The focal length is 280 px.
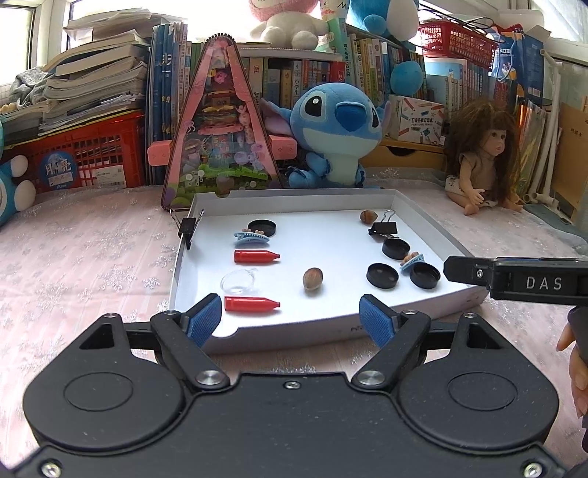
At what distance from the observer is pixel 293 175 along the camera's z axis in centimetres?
38.6

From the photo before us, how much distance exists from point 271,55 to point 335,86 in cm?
14.6

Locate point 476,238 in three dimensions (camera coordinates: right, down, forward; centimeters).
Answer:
(28.7, 1.1, 35.8)

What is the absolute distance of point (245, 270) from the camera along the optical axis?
265mm

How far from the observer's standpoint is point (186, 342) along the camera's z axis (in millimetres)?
74

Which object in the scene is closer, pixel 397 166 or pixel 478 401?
pixel 478 401

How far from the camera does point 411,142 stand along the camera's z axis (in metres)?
0.522

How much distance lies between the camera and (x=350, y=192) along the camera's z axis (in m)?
0.392

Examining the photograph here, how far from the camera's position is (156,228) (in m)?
0.324

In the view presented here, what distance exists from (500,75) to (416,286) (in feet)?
2.387

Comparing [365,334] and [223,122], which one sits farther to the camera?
[223,122]

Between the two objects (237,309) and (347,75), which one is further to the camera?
(347,75)

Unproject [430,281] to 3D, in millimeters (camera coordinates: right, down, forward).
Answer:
(143, 52, 255)

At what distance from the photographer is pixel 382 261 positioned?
29.6 cm

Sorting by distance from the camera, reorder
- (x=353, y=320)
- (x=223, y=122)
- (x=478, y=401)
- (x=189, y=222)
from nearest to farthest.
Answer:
(x=478, y=401) < (x=353, y=320) < (x=189, y=222) < (x=223, y=122)

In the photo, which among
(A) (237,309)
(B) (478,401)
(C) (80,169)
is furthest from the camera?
(C) (80,169)

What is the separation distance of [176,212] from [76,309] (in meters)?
0.206

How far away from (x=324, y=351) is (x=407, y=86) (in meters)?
0.523

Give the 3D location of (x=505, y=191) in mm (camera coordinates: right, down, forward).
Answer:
(469, -87, 464)

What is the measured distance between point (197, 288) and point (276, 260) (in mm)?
87

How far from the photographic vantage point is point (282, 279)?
259 millimetres

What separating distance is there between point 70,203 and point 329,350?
46.6cm

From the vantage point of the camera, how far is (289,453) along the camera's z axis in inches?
1.48
